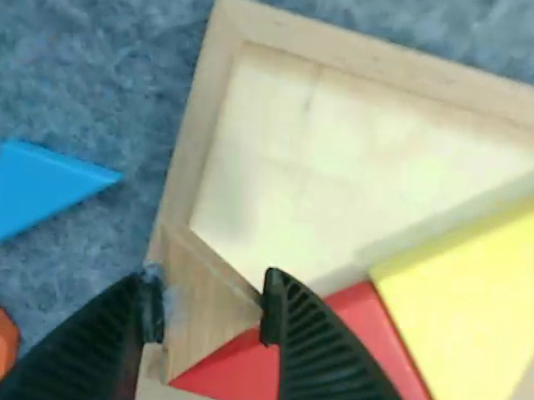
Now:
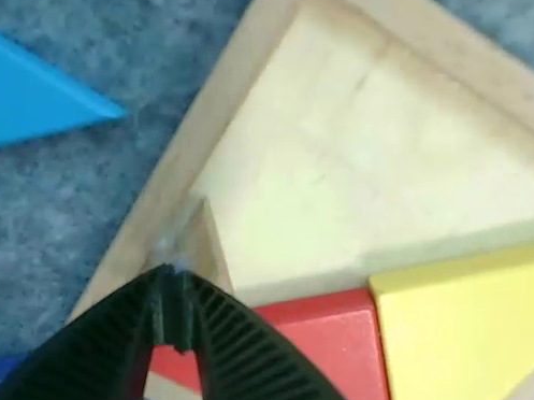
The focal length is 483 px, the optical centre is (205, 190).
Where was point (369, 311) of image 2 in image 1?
[373, 300]
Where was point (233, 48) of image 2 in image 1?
[191, 105]
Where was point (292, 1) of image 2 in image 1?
[226, 58]
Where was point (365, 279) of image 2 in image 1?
[365, 270]
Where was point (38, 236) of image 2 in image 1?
[80, 293]
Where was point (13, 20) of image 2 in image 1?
[26, 127]
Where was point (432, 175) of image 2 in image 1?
[394, 167]
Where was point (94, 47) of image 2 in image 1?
[89, 132]
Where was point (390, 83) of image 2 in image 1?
[331, 99]
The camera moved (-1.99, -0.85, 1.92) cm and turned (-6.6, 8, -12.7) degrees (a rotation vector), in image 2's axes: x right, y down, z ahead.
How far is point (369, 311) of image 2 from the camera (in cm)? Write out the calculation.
Match in image 1: (373, 300)
Lens distortion: small
Without the rotation = (373, 300) rotated by (6.6, -8, 12.7) degrees = (278, 265)
Parallax in x = 278 - 369 = -91 px
Pixels from centre = 278 - 205 = 73 px
Depth = (focal length · move right - pixels from centre · move ahead) / parallax = (483 · (-1.99) - 73 · 1.92) / (-91) = (-961.17 - 140.16) / (-91) = -1101.33 / (-91) = 12.1 cm
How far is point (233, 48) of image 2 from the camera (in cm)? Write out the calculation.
Match in image 1: (191, 105)
Lens distortion: small
Without the rotation = (191, 105) rotated by (6.6, -8, 12.7) degrees = (148, 37)
Parallax in x = 148 - 233 = -85 px
Pixels from centre = 148 - 205 = -57 px
Depth = (focal length · move right - pixels from centre · move ahead) / parallax = (483 · (-1.99) - (-57) · 1.92) / (-85) = (-961.17 - (-109.44)) / (-85) = -851.73 / (-85) = 10.0 cm
